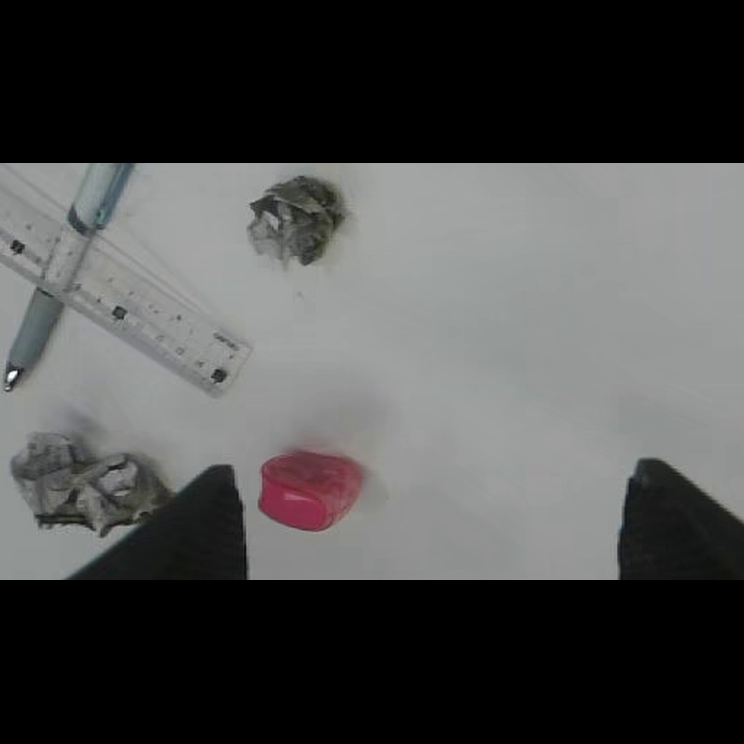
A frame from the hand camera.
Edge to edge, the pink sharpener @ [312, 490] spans 4 cm.
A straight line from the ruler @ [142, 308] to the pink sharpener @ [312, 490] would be 11 cm long.
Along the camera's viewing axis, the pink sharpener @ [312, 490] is 29 cm out.
